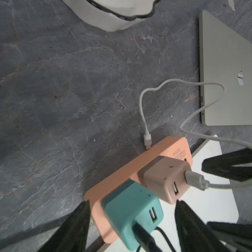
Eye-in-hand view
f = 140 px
Operator: To aim at the teal charger at (128,216), must I shift up or down in what my camera sees?
Robot: Down
Operator: how far is the teal charger at (128,216) in front of gripper along the direction its pointing
Answer in cm.
Robot: 0.7 centimeters
